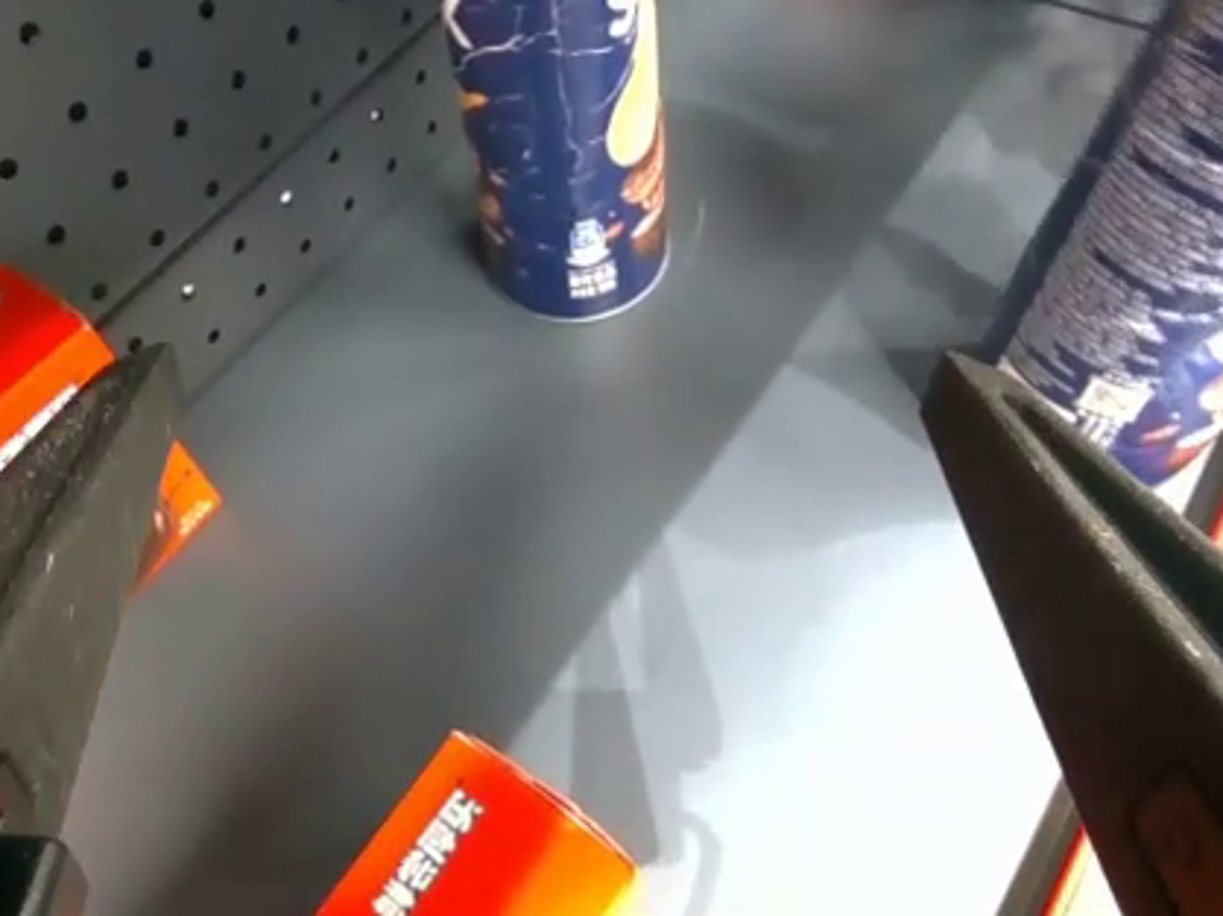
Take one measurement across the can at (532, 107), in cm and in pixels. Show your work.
True size ≈ 5.6 cm
Endpoints: (463, 109), (659, 104)
Size in the image = sqrt((659 - 463)^2 + (109 - 104)^2) = 196 px
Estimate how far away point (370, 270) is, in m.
0.367
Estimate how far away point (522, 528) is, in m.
0.302
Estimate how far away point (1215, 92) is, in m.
0.173
